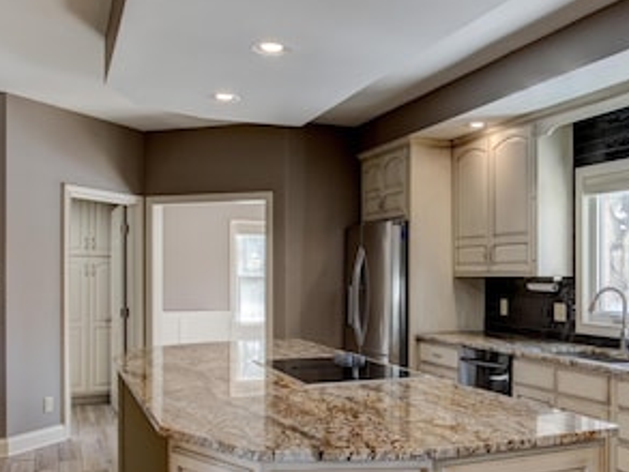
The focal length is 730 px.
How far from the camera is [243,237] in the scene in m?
8.59

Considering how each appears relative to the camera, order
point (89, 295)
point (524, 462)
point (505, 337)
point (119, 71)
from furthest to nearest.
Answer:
point (89, 295), point (505, 337), point (119, 71), point (524, 462)

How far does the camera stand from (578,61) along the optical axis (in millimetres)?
3373

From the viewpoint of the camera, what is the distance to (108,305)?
7537 millimetres

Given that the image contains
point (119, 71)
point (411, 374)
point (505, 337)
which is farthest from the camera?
point (505, 337)

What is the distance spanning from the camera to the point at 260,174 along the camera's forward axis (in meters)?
6.14

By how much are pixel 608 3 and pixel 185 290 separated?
6.10 metres

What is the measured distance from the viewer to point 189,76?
384 centimetres

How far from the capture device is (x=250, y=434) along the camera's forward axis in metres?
2.06

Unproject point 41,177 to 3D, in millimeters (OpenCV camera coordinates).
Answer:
(-1942, -416, 5630)

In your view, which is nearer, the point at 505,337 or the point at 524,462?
the point at 524,462

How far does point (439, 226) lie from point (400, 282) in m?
0.50

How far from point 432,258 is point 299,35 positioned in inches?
97.1

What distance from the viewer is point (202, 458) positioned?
2.12 meters

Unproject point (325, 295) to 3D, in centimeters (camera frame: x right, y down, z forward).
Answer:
(11, 49, 608)

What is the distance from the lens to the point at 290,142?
6092 millimetres

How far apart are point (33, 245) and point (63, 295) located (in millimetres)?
455

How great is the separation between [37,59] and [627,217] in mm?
3523

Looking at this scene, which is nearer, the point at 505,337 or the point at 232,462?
the point at 232,462

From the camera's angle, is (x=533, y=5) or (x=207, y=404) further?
(x=533, y=5)

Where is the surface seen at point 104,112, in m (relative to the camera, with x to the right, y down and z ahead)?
(-1.57, -0.93, 5.91)

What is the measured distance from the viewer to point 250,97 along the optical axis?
170 inches

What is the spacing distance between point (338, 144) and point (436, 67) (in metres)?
1.98
